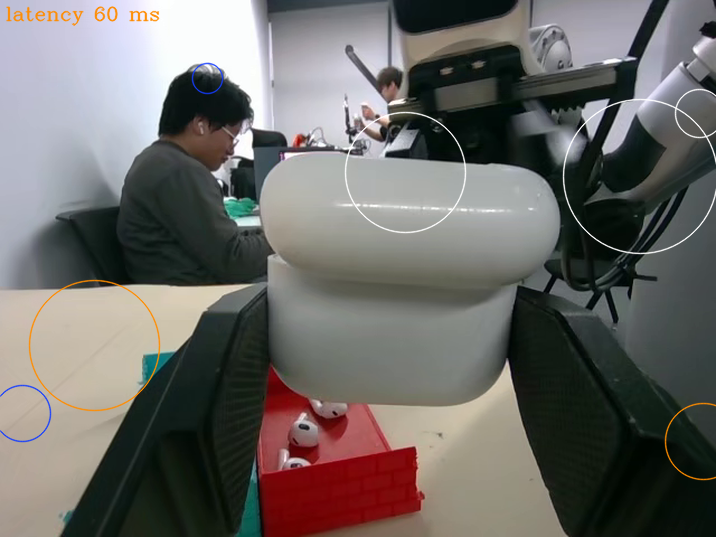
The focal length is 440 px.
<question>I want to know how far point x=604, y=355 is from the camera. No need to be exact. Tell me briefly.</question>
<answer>Depth: 66 millimetres.</answer>
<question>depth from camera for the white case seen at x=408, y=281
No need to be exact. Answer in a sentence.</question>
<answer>That's 83 millimetres.</answer>
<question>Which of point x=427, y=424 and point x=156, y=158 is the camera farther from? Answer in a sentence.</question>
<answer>That would be point x=156, y=158.</answer>
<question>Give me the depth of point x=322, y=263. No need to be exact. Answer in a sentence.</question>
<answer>It's 80 millimetres away.</answer>
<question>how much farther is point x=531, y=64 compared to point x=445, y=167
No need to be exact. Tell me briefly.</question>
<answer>Just about 77 millimetres.</answer>
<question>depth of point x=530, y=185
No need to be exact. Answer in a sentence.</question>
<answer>It's about 82 millimetres away.</answer>
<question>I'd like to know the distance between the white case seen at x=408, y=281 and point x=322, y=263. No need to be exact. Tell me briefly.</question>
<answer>Somewhere around 16 millimetres.</answer>
